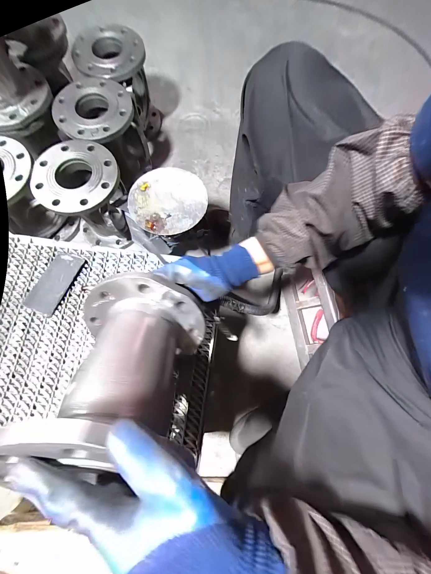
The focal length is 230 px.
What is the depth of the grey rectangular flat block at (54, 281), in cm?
47.9
